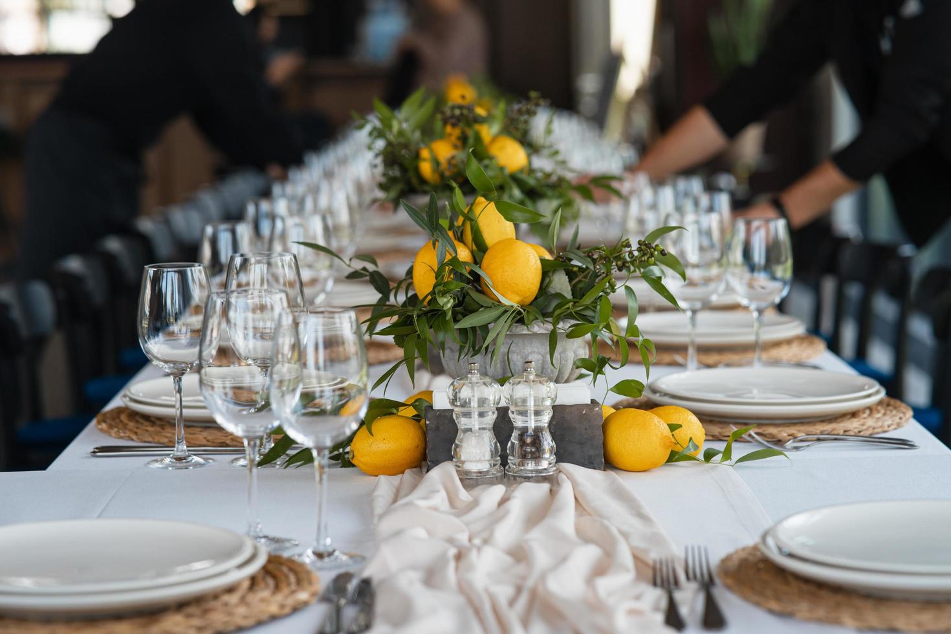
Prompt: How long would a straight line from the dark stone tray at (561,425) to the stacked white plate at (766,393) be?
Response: 41 cm.

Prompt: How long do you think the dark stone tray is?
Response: 18 cm.

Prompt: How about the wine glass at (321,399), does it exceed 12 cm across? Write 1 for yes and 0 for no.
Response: 0

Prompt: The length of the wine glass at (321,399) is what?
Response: 23 cm.

